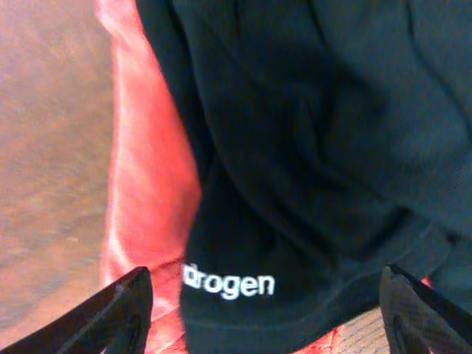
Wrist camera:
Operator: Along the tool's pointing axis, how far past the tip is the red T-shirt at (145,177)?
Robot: 0.053m
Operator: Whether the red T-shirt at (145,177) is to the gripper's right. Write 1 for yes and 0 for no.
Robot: 0
